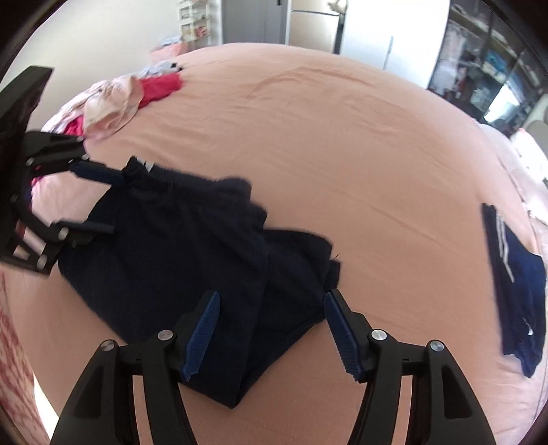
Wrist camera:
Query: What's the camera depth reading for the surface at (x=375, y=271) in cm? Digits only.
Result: 14.3
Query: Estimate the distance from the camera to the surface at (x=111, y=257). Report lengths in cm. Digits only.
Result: 14.5
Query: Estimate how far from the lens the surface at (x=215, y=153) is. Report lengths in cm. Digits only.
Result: 20.8
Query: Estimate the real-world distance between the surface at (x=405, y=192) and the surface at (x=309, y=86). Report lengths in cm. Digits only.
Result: 30.9
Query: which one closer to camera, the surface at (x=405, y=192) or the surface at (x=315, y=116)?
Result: surface at (x=405, y=192)
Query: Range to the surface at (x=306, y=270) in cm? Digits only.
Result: 13.9
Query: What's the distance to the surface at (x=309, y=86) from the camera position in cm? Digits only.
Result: 34.8
